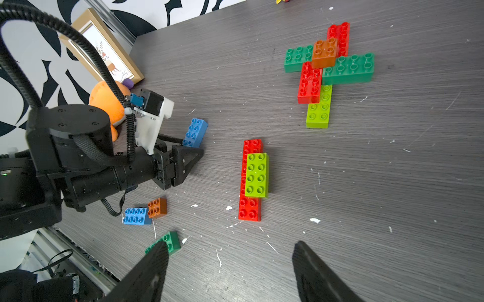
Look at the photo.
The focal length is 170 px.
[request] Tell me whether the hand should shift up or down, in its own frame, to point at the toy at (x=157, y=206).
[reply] down
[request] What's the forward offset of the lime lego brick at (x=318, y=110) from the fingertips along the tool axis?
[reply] 21 centimetres
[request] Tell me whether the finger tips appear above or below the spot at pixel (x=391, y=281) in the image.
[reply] above
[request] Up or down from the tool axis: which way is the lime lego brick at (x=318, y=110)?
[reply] up
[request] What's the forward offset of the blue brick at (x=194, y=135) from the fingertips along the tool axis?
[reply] 28 centimetres
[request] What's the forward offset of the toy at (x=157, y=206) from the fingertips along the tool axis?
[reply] 20 centimetres
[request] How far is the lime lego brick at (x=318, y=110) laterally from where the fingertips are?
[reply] right by 13 centimetres
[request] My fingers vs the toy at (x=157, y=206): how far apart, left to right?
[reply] left by 16 centimetres
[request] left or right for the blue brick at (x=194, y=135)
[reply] left
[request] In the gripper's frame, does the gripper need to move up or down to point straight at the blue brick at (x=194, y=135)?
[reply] down
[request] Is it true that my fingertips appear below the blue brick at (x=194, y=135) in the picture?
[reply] yes
